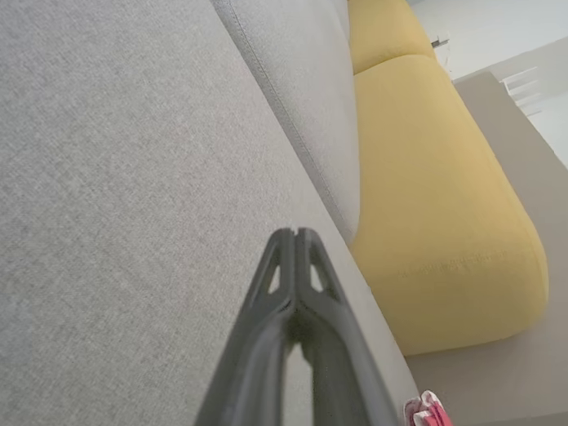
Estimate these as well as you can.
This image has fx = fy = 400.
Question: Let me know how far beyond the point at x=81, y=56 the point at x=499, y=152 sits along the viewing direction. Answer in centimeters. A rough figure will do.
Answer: 118 cm

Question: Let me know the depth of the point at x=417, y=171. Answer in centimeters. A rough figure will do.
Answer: 98 cm

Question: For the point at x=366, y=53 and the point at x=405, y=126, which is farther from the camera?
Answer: The point at x=366, y=53

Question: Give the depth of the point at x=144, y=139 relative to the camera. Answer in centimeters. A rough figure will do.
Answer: 22 cm

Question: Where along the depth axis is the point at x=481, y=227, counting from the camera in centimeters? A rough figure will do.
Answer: 78 cm

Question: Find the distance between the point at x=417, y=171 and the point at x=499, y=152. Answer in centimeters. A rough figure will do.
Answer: 59 cm

